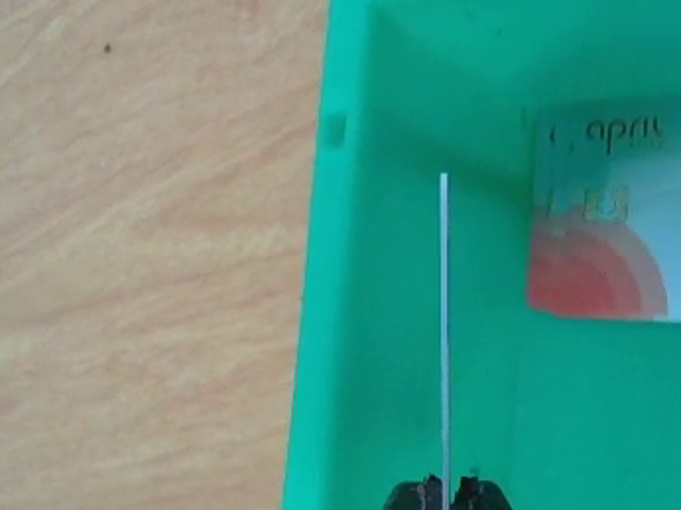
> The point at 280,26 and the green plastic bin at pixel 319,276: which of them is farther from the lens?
the point at 280,26
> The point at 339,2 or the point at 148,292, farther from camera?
the point at 148,292
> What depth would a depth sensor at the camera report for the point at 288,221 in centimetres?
roughly 25.7 centimeters
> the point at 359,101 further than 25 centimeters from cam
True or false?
false
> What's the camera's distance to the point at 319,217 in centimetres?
roughly 14.7 centimeters
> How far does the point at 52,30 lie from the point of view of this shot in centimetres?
roughly 35.1 centimeters
